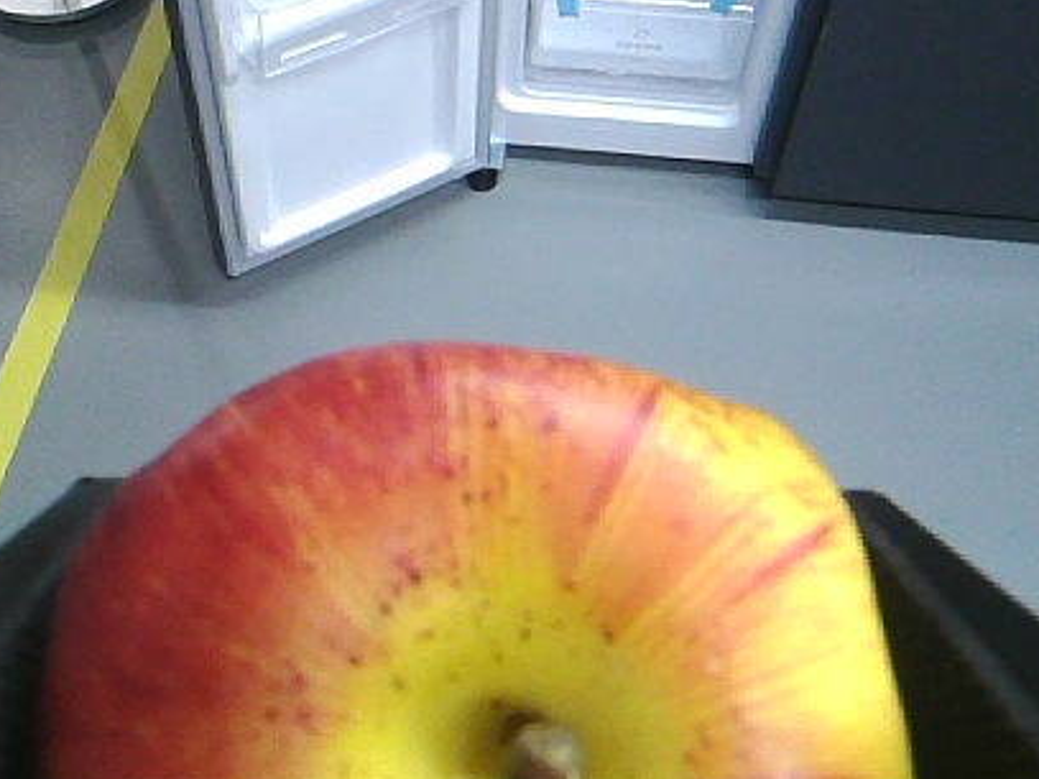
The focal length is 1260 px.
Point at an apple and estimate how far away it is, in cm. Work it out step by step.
Location: (465, 627)
Edge pixels: (54, 629), (879, 629)
Apparent size = 879 − 54 = 825 px
Physical size ≈ 6.0 cm
Depth = focal length × physical size ÷ apparent size = 1260 × 6.0 ÷ 825 = 9.2 cm
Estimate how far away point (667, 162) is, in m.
1.761
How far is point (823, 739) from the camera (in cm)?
8.6
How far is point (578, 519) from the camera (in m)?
0.091
